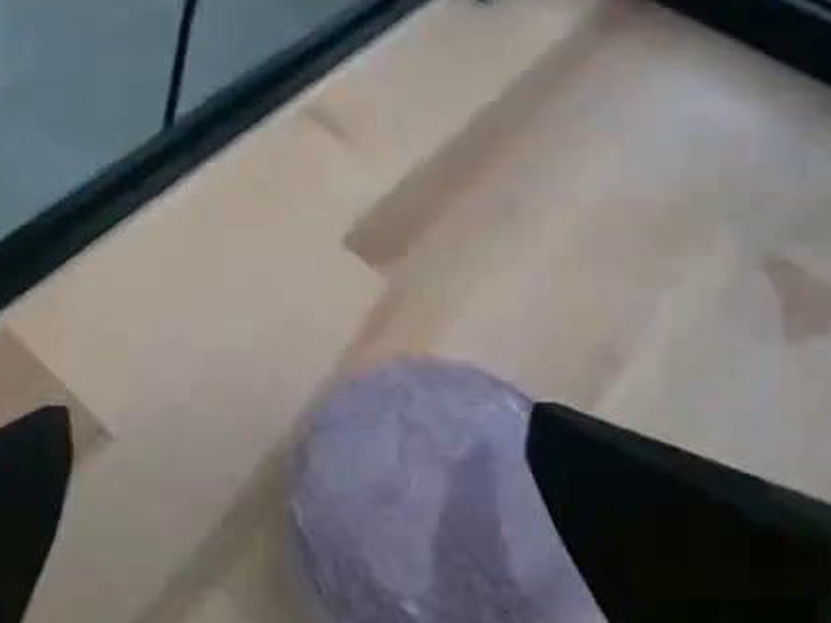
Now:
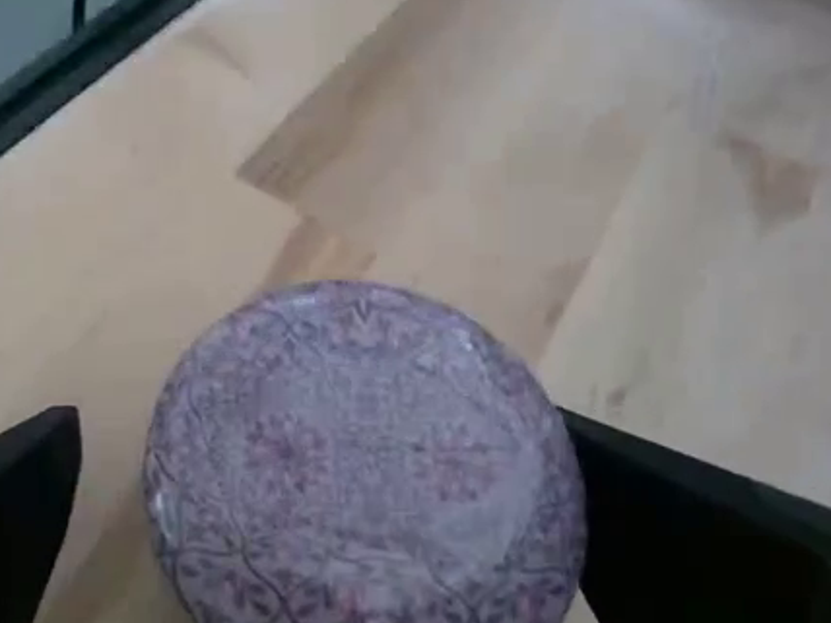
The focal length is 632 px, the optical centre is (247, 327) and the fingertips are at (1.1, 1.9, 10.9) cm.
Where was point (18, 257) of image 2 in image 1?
[155, 297]
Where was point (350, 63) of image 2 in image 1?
[445, 149]
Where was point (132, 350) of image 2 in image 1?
[252, 381]
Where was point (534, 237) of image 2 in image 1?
[586, 324]
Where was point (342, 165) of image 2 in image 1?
[429, 243]
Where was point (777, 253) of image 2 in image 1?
[799, 365]
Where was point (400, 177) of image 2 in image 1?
[477, 258]
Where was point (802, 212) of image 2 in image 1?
[829, 332]
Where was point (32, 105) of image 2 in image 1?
[157, 172]
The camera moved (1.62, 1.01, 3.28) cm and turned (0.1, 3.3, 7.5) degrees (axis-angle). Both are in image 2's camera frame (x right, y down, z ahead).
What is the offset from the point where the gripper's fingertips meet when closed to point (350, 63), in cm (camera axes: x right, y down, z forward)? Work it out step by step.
Match in image 1: (445, 149)
Lens distortion: small
With the camera's turn undone = (445, 149) rotated by (-0.1, -3.3, -7.5) degrees = (381, 131)
Shift in y = 131 - 63 = 68 px
Pixels from centre = 131 - 327 = -196 px
Depth = (focal length · move down - pixels from centre · move ahead) / shift = (632 · 1.01 - (-196) · 3.28) / 68 = (638.32 - (-642.88)) / 68 = 1281.2 / 68 = 18.8 cm
Right of the camera = (x - centre x) · depth / focal length = (350 - 247) · 18.8 / 632 = 3.1 cm
Down from the camera = (y - centre y) · depth / focal length = (63 - 327) · 18.8 / 632 = -7.9 cm
Offset = (right, down, depth) - fingertips = (3.1, -7.9, 18.8) - (1.1, 1.9, 10.9) = (2.0, -9.8, 7.9) cm
Between the fingers? no
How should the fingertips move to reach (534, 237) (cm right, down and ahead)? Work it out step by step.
Match in image 1: (586, 324)
Lens distortion: small
With the camera's turn undone = (586, 324) rotated by (-0.1, -3.3, -7.5) degrees = (537, 285)
Shift in y = 285 - 237 = 48 px
Pixels from centre = 285 - 327 = -42 px
Depth = (focal length · move down - pixels from centre · move ahead) / shift = (632 · 1.01 - (-42) · 3.28) / 48 = (638.32 - (-137.76)) / 48 = 776.08 / 48 = 16.2 cm
Right of the camera = (x - centre x) · depth / focal length = (534 - 247) · 16.2 / 632 = 7.4 cm
Down from the camera = (y - centre y) · depth / focal length = (237 - 327) · 16.2 / 632 = -2.3 cm
Offset = (right, down, depth) - fingertips = (7.4, -2.3, 16.2) - (1.1, 1.9, 10.9) = (6.3, -4.2, 5.3) cm
Between the fingers? no
